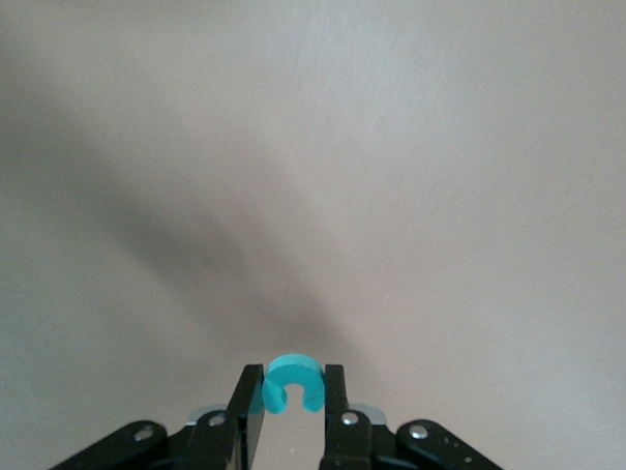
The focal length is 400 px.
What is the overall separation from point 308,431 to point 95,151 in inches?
7.23

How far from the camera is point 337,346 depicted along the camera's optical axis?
8.47 inches

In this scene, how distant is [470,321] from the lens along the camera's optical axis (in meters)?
0.22

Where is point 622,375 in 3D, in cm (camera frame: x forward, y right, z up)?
(23.1, 18.2, -8.2)

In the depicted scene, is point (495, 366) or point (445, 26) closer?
point (445, 26)

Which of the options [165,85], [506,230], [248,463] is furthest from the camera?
[506,230]

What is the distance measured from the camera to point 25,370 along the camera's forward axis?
0.683 feet

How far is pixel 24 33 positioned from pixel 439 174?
196 millimetres

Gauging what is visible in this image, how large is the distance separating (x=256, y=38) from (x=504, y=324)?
19.3 cm

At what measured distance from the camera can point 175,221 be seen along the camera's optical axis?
195mm

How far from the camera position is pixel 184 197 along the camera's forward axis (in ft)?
0.63

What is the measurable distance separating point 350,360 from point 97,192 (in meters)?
0.15

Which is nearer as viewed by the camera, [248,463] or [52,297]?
[248,463]

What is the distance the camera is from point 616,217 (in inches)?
8.20

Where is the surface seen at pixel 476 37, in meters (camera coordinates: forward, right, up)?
(0.184, 0.076, 0.091)

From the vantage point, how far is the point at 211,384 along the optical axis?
8.49 inches

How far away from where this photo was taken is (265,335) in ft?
0.69

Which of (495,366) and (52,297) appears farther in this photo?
(495,366)

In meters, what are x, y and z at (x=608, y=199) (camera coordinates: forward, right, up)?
(0.206, 0.154, 0.019)

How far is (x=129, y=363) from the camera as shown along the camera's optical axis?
0.21m

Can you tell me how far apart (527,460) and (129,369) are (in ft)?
0.78

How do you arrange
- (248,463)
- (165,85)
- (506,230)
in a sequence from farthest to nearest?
(506,230), (165,85), (248,463)

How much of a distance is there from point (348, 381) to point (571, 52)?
0.656 ft
